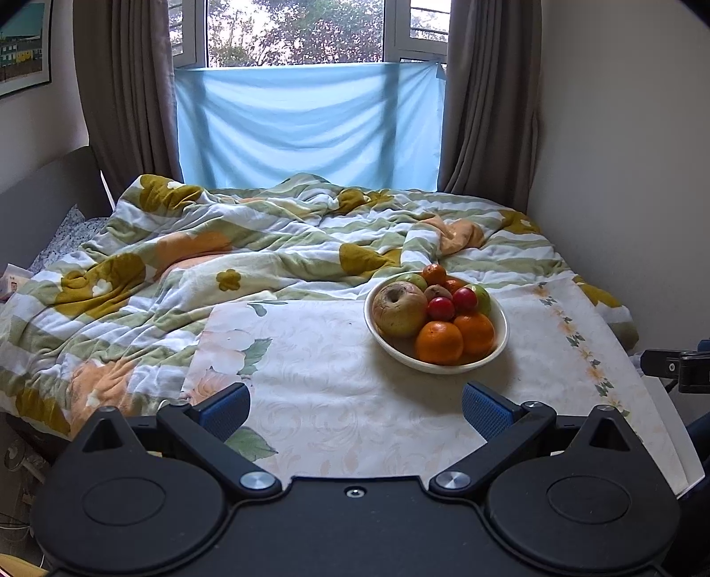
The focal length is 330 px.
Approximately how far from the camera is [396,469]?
288mm

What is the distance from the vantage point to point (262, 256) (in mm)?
821

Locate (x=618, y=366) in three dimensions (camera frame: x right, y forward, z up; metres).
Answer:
(0.390, 0.373, -0.082)

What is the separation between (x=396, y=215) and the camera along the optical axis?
3.559ft

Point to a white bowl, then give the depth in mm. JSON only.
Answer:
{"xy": [501, 342], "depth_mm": 375}

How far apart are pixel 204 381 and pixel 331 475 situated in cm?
18.9

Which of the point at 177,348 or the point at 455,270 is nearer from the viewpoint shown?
the point at 177,348

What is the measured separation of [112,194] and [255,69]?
2.945ft

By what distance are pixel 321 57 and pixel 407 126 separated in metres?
0.522

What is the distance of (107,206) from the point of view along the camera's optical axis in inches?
46.78

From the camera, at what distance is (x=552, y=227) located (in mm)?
1172

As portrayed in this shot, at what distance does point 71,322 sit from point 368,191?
3.872 ft

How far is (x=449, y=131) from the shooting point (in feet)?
4.152

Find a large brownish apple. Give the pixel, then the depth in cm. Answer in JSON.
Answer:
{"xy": [399, 309], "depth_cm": 38.1}

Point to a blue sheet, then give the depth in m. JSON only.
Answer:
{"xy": [311, 124], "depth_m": 1.333}

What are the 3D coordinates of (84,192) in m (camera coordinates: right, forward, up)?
(-1.203, 1.021, 0.522)

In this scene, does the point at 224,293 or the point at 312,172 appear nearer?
the point at 224,293

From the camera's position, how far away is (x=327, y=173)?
1.478 metres

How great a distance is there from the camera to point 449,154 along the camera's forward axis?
1.336 meters

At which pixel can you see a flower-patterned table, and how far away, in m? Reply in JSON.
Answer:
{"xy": [319, 377], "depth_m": 0.374}

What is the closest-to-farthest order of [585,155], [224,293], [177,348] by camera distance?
[177,348] → [224,293] → [585,155]
